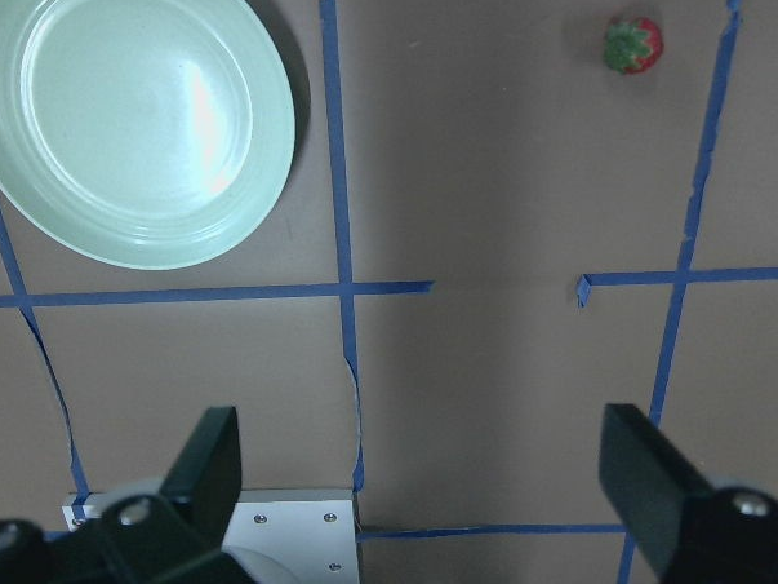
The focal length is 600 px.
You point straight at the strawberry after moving 12.7 centimeters right and 12.7 centimeters up.
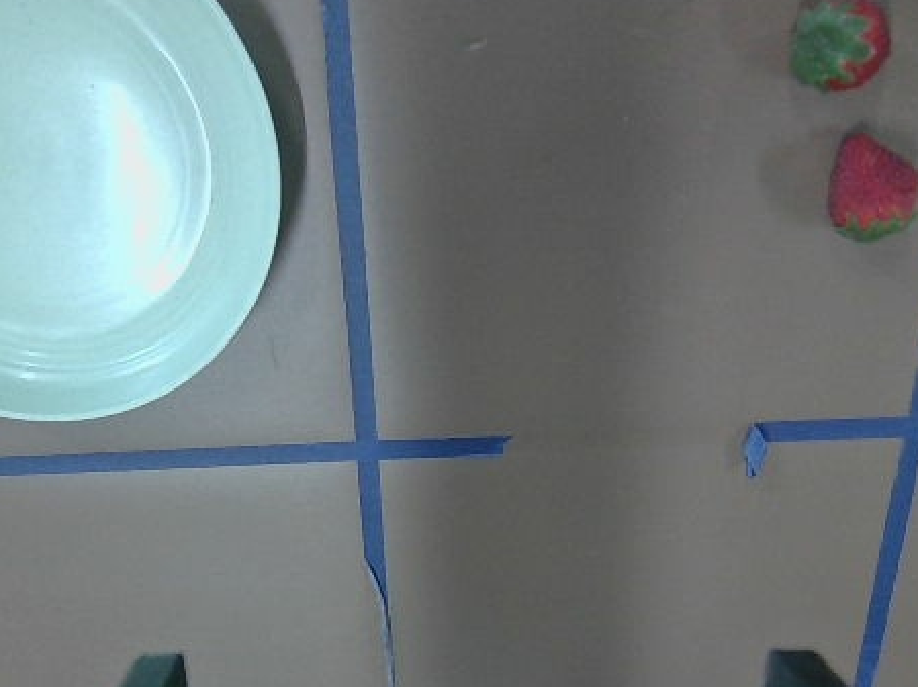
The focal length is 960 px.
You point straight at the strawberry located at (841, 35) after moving 13.1 centimeters right and 13.8 centimeters up.
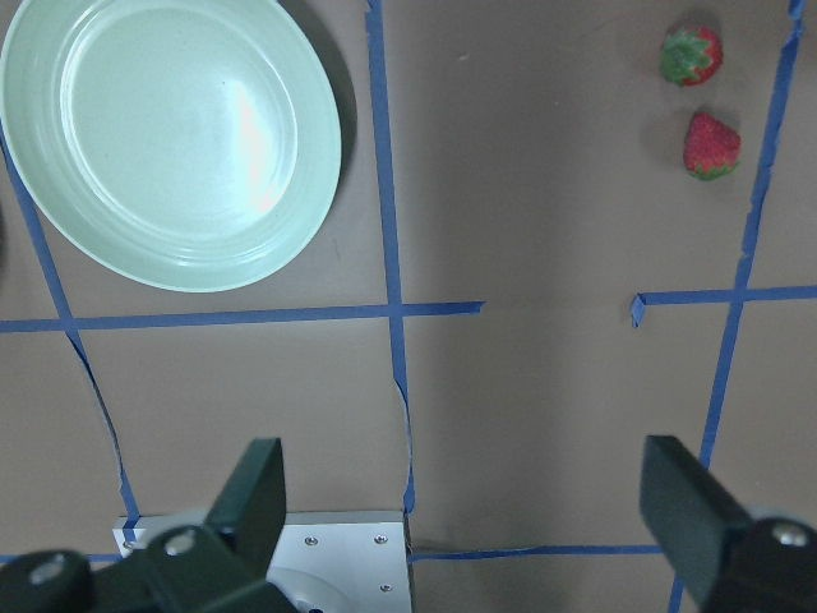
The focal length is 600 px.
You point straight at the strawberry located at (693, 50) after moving 13.1 centimeters right and 13.8 centimeters up.
